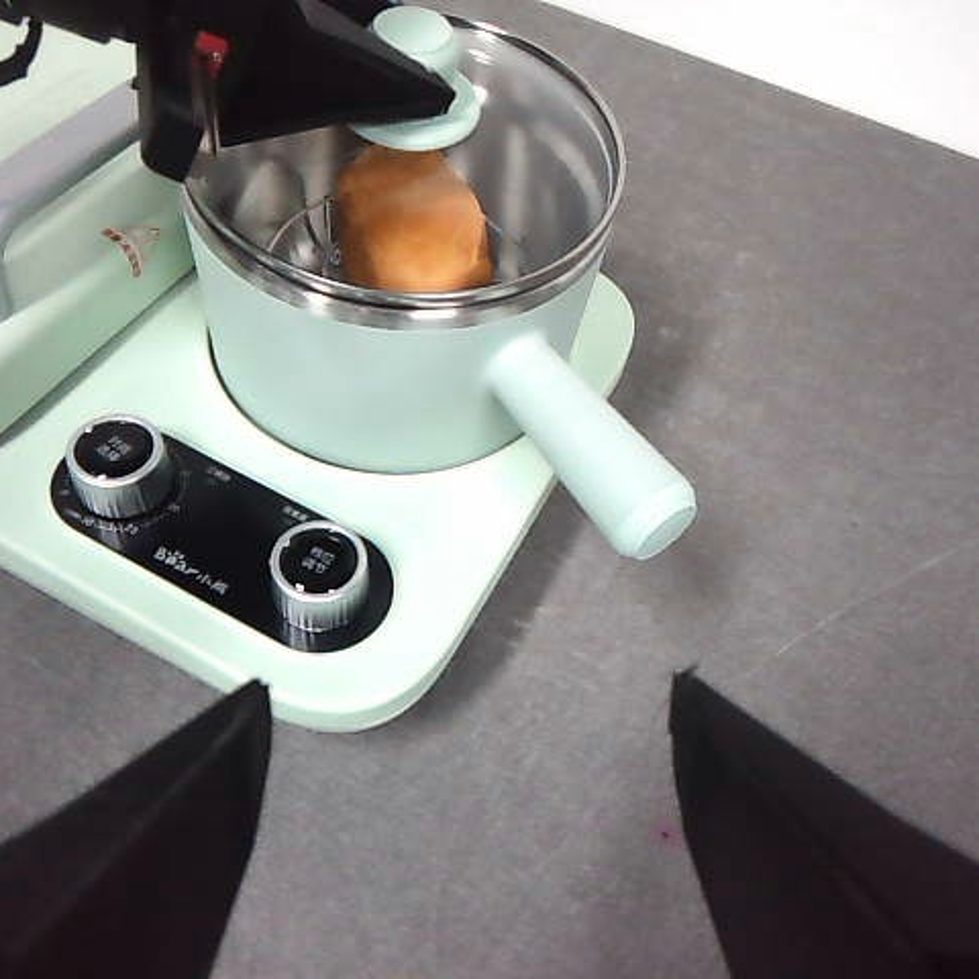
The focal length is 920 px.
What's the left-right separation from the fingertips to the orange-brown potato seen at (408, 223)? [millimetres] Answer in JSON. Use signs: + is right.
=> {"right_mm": -22}
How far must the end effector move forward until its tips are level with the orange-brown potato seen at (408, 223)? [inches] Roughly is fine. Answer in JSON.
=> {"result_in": 9}
